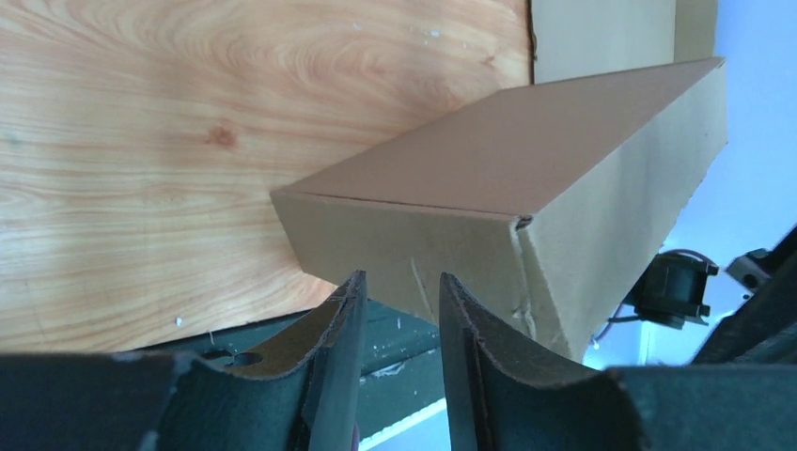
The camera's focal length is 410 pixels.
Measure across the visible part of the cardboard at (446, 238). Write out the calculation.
Actual size ≈ 23.2 cm
Edges: (299, 261), (685, 202)
Size in the image = √((685 − 299)² + (261 − 202)²) = 390 px
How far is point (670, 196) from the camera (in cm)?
21.0
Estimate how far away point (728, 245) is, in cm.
72.3
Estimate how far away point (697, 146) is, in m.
0.239
